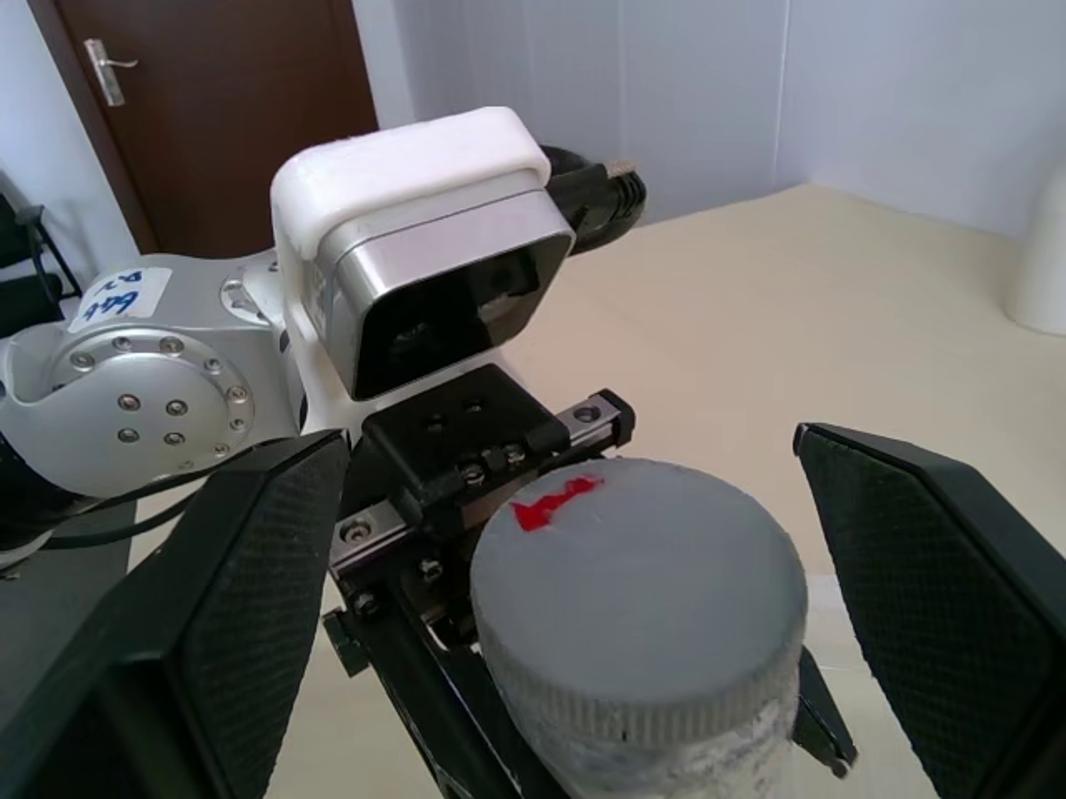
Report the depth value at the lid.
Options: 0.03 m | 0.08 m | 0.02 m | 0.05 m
0.08 m
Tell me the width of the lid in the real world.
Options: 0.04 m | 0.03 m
0.04 m
